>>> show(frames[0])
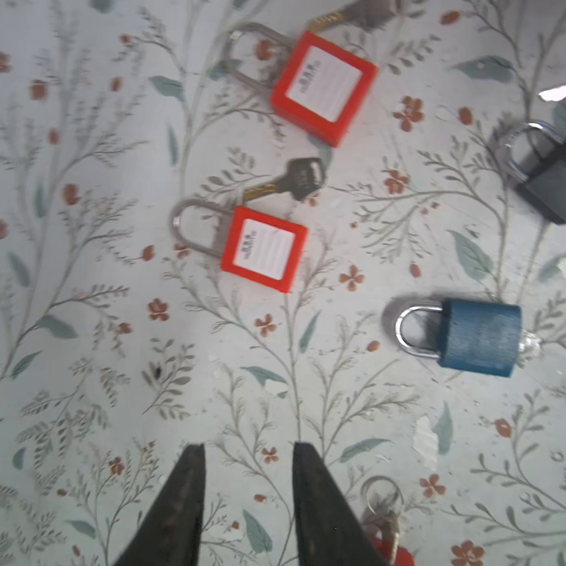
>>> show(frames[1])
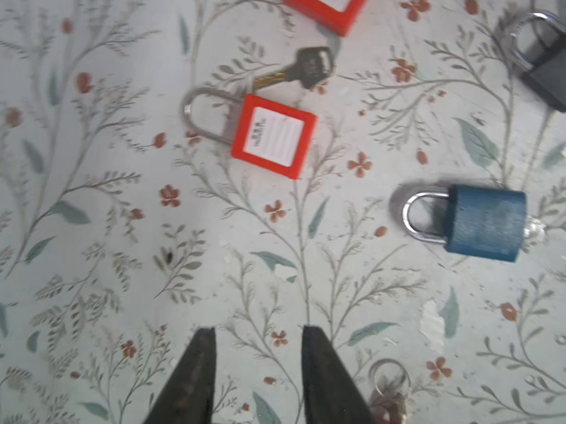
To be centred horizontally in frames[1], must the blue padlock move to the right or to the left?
left

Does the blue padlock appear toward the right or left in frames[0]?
right

